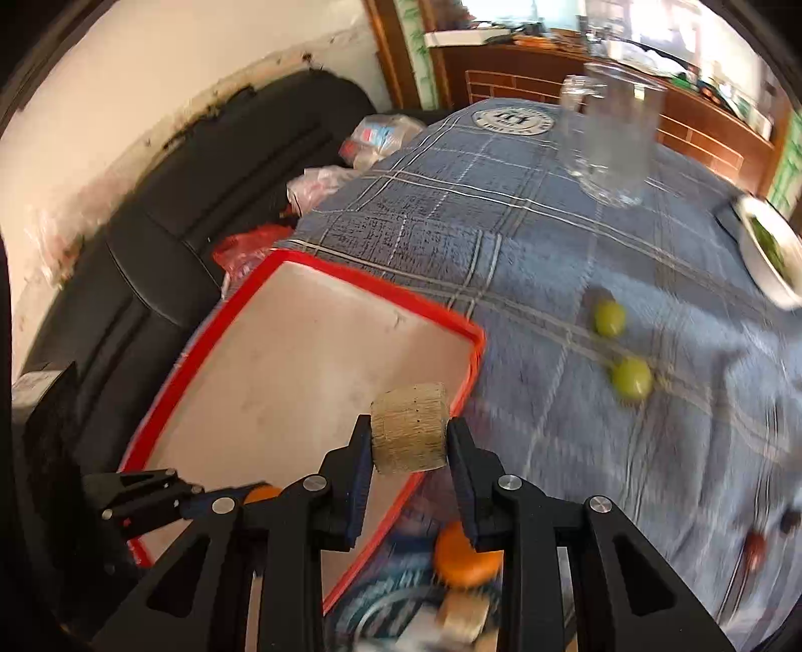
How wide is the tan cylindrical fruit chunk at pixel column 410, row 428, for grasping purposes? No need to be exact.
3 centimetres, roughly.
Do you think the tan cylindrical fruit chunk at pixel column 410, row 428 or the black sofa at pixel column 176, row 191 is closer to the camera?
The closer one is the tan cylindrical fruit chunk.
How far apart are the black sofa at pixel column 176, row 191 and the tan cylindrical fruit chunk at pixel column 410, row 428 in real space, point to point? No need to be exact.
They're about 96 centimetres apart.
